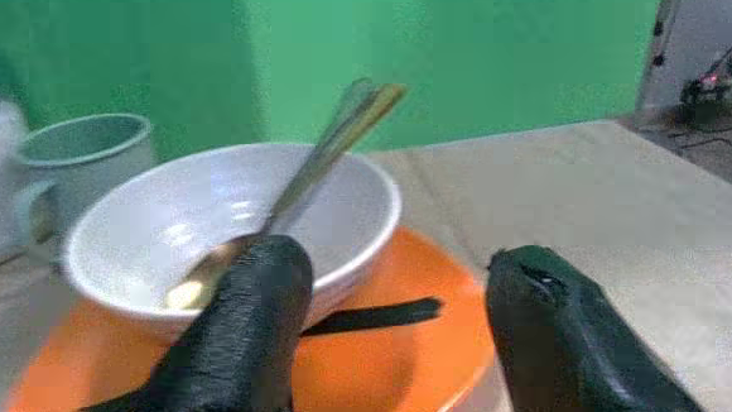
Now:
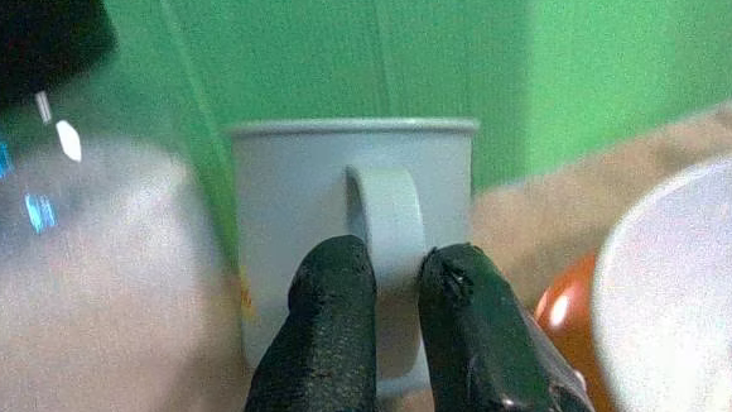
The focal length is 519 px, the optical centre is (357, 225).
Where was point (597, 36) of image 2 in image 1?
[288, 78]
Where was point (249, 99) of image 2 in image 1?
[55, 72]
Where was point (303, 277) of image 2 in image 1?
on the gripper
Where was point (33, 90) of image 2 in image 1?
out of view
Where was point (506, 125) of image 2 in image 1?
[229, 122]
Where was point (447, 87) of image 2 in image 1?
[183, 90]
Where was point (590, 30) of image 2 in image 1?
[281, 74]
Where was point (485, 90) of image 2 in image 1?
[210, 96]
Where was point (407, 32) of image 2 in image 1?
[153, 53]
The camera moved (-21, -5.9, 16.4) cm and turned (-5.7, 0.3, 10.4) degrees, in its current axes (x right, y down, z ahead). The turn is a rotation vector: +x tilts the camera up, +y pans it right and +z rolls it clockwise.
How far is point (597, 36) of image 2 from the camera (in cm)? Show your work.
Same point in image 1: (288, 78)
Lens distortion: small
Corrected for the turn = (288, 78) rotated by (5.7, -0.3, -10.4) degrees = (252, 36)
Disparity in x = 252 − 597 = -345 px
Pixels from centre = 252 − 357 = -105 px
Depth = (focal length × move right − pixels from centre × move ahead) ÷ disparity = (519 × (-21) − (-105) × 16.4) ÷ (-345) = (-10899 − (-1722)) ÷ (-345) = -9177 ÷ (-345) = 26.6 cm
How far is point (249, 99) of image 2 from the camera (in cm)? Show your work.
Same point in image 1: (55, 72)
Lens distortion: small
Corrected for the turn = (55, 72) rotated by (5.7, -0.3, -10.4) degrees = (14, 74)
Disparity in x = 14 − 249 = -235 px
Pixels from centre = 14 − 357 = -343 px
Depth = (focal length × move right − pixels from centre × move ahead) ÷ disparity = (519 × (-21) − (-343) × 16.4) ÷ (-235) = (-10899 − (-5625.2)) ÷ (-235) = -5273.8 ÷ (-235) = 22.4 cm
